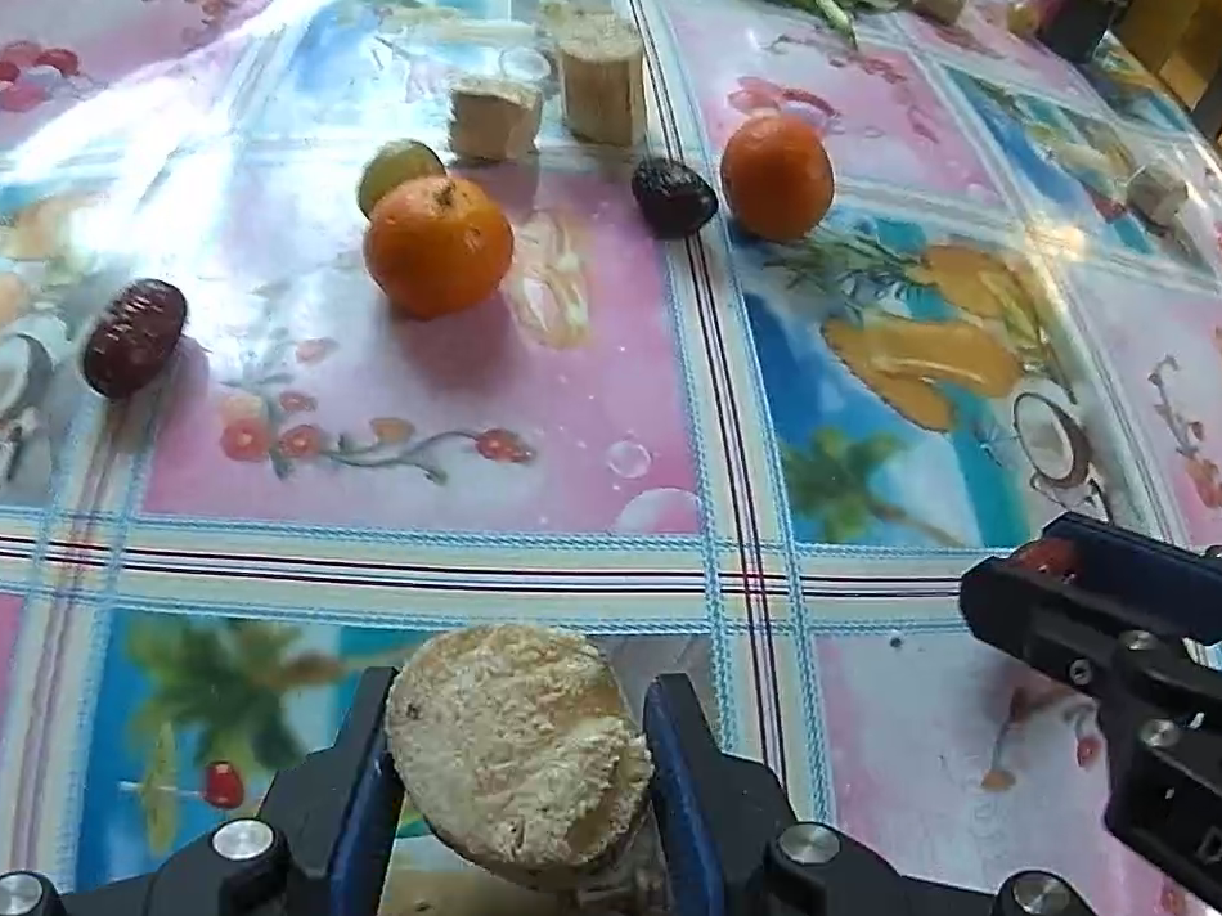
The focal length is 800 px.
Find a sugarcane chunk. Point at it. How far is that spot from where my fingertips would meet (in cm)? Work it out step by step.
Where the fingertips would meet: at (527, 694), depth ≈ 13.1 cm
Sugarcane chunk: at (519, 772), depth ≈ 9.6 cm
Forward = object depth - fingertip depth = 9.6 - 13.1 = -3.5 cm
Right of the fingertips ≈ -0.1 cm
Down from the fingertips ≈ 0.1 cm
Total distance = √(forward² + right² + down²) = √((-3.5)² + (-0.1)² + 0.1²) = 3.5 cm
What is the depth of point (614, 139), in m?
0.237
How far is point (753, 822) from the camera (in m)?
0.083
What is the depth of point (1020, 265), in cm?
24.0
